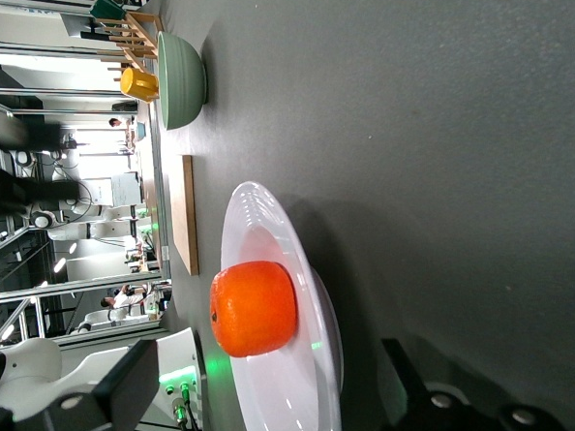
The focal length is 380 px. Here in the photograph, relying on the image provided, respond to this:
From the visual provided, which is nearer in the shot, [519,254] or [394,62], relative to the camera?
[519,254]

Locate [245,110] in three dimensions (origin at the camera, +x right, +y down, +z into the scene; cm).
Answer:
(-4.1, -10.2, 36.5)

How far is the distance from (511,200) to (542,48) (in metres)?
0.044

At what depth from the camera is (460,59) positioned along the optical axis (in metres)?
0.129

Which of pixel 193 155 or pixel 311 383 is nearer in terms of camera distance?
pixel 311 383

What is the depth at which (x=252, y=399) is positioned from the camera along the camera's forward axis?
306 millimetres

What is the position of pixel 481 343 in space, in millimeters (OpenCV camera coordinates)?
(68, 45, 130)

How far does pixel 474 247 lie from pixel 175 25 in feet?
2.608

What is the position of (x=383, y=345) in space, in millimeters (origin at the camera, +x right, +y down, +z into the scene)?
(36, 49, 140)

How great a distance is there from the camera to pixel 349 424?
220 millimetres

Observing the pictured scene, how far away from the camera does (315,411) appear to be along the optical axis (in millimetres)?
237

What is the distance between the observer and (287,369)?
0.285 m

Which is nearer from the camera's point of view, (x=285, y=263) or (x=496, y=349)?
(x=496, y=349)

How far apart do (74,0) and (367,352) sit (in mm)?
1537

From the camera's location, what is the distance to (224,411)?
23.77 inches

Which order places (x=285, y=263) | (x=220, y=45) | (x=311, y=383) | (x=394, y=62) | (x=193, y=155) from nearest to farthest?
(x=394, y=62) < (x=311, y=383) < (x=285, y=263) < (x=220, y=45) < (x=193, y=155)

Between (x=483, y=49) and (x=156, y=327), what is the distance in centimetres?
150.1

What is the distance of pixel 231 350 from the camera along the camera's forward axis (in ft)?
0.834

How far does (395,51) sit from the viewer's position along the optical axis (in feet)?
0.525

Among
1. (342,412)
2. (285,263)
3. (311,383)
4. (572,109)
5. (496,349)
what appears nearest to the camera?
(572,109)

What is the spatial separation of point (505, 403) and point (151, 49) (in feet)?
3.420

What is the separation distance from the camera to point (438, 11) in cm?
13.7

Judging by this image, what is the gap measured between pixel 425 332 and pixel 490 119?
0.088m
